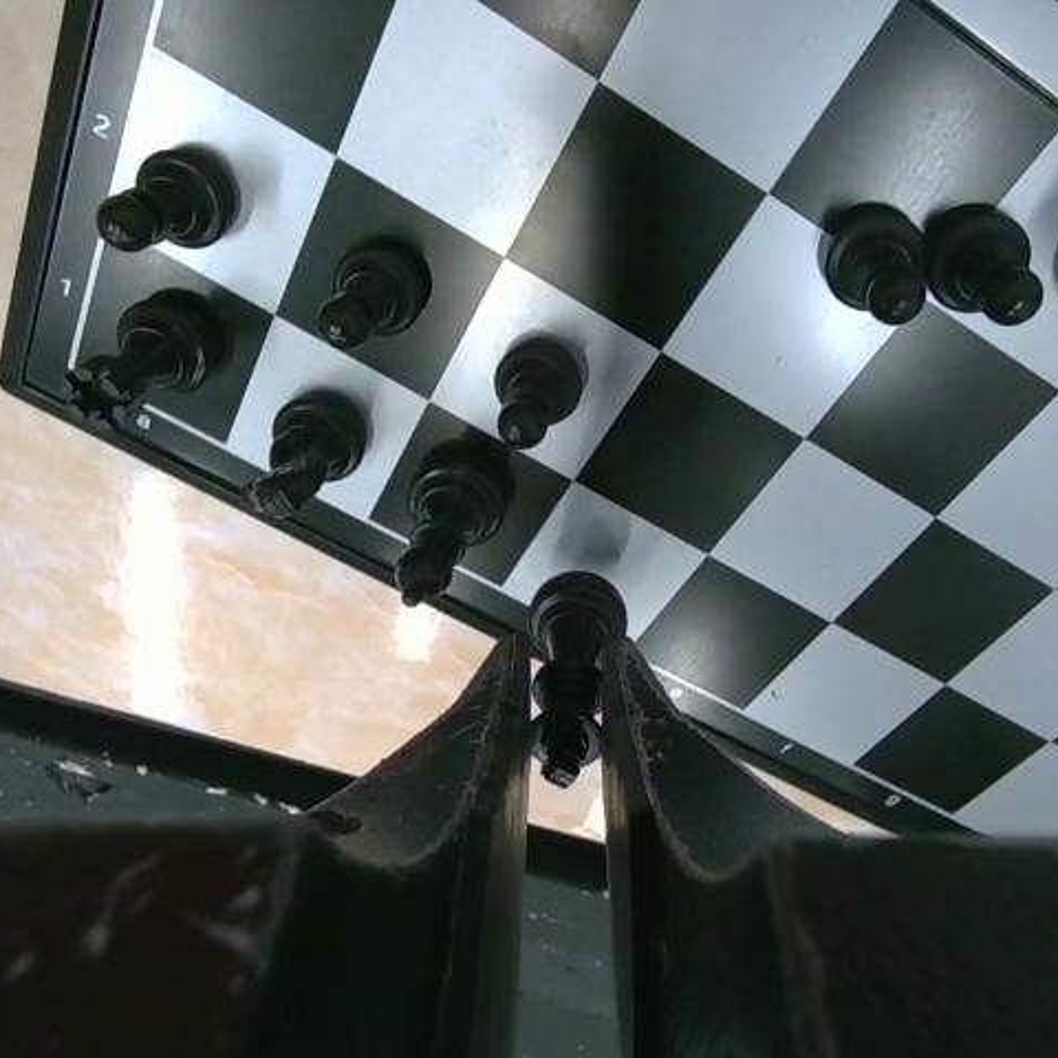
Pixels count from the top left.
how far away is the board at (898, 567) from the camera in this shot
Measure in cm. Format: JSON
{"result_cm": 17.4}

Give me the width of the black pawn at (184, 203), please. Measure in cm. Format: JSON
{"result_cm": 1.4}

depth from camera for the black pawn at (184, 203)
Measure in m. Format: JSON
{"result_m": 0.138}

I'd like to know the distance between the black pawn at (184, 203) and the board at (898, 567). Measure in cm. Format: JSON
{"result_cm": 14.6}

